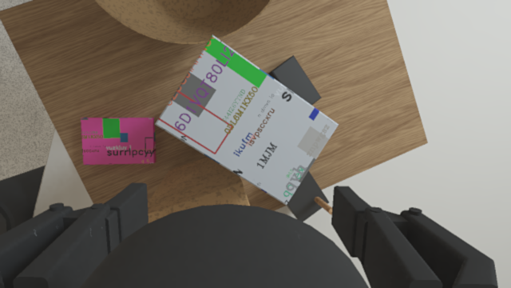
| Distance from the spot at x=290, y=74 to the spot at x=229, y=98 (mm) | 249 mm |
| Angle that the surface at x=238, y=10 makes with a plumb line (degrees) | 31 degrees |
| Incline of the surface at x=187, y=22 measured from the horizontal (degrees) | 55 degrees |
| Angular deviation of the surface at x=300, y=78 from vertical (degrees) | 90 degrees |
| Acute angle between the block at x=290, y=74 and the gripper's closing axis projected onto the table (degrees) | 53 degrees |
